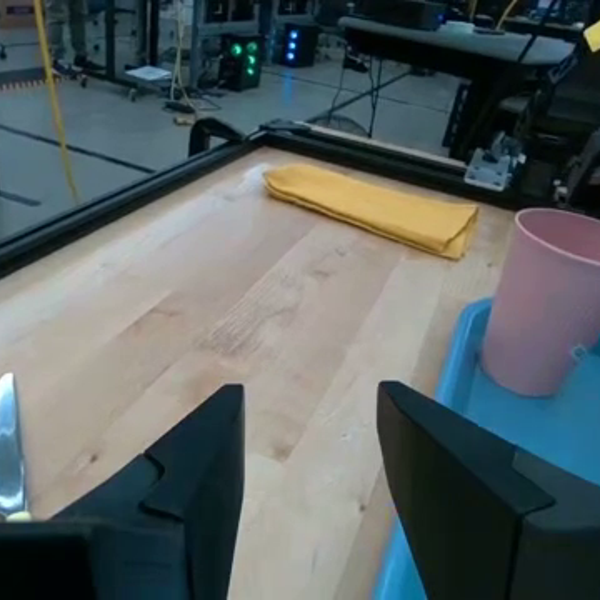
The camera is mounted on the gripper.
the pink cup L-R distance from jaws: 17.1 centimeters right.
the pink cup forward separation from the gripper tips along the gripper's pointing direction: 20.7 centimeters.
